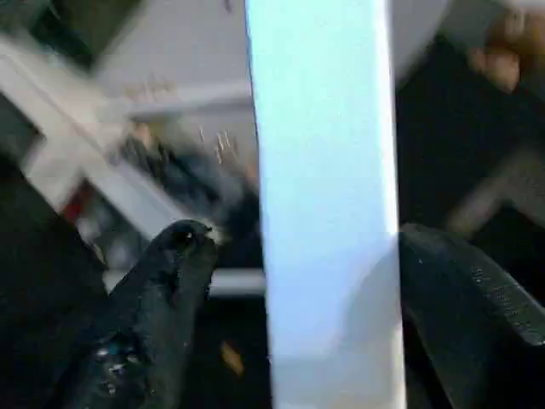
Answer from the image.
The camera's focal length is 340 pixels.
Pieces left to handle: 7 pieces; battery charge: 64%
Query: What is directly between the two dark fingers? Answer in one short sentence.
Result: A long white bar is between them.
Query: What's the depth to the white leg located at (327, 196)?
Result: About 0.092 meters
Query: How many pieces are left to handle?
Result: 7 pieces
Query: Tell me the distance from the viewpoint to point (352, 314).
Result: About 0.095 meters
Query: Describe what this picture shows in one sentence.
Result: A long, pale rectangular bar stands between two black gripper fingers, with a blurry, cluttered room behind it.
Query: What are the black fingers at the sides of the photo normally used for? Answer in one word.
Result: Gripping
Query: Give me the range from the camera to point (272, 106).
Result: About 0.090 meters
